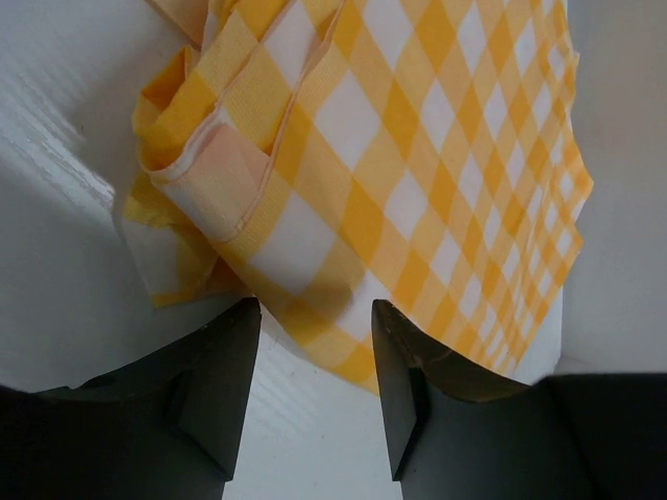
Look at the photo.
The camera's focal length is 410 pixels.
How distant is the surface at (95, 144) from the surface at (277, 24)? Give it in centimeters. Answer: approximately 6.4 cm
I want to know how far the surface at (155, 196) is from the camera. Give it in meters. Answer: approximately 0.116 m
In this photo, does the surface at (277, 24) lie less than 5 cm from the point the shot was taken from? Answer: no
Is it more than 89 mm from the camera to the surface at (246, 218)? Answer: yes
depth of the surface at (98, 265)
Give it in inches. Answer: approximately 4.3 in
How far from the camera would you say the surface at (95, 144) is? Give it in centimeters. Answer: approximately 10.2 cm
